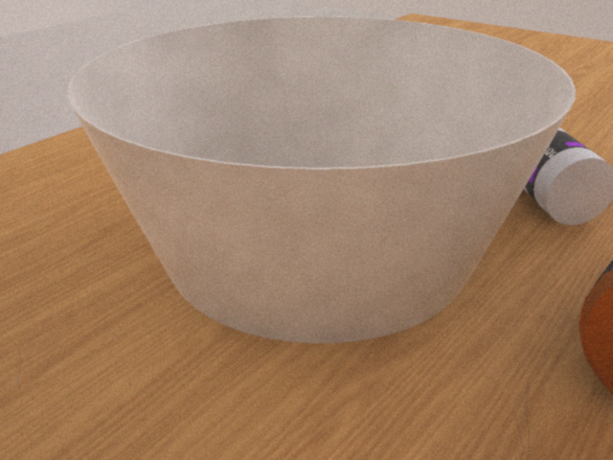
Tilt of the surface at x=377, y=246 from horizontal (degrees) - 72 degrees
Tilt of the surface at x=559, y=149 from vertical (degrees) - 68 degrees
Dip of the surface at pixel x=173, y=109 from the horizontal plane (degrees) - 72 degrees
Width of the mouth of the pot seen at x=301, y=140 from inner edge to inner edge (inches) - 9 inches
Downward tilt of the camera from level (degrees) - 30 degrees
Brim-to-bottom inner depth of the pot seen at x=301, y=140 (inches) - 4 inches
